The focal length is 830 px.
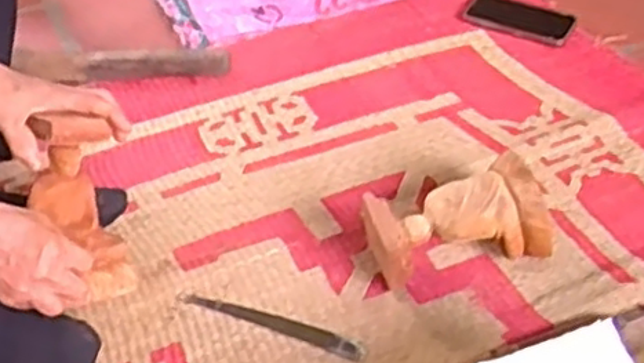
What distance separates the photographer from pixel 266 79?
1104 mm

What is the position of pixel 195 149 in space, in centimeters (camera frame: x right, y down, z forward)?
(-15.4, -3.9, 101.4)

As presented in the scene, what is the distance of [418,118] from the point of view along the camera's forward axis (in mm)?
1041

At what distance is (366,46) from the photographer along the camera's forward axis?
3.800ft

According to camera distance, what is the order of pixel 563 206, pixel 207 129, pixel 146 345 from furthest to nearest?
pixel 207 129
pixel 563 206
pixel 146 345

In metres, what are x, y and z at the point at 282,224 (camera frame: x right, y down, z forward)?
(-0.044, 0.047, 0.918)

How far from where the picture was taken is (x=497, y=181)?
2.713 ft

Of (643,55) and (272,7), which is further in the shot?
(272,7)

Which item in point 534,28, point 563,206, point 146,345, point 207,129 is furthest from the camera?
point 534,28

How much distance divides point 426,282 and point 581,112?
336 millimetres

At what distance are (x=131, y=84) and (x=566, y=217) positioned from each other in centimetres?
59.0

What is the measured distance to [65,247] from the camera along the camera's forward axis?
2.381 ft

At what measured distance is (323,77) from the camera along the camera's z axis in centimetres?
110.2

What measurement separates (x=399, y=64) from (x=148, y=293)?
47.0 cm

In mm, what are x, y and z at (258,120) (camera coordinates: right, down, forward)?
(-79, -76, 1041)

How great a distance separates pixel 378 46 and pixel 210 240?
40.7 centimetres

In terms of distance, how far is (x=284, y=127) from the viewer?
1.035m

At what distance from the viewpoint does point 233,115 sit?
1047 millimetres

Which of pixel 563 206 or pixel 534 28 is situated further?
pixel 534 28

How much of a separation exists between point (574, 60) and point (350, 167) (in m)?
0.356

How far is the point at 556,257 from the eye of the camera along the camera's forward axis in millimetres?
855

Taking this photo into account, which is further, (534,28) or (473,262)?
(534,28)

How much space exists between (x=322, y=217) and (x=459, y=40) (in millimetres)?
379
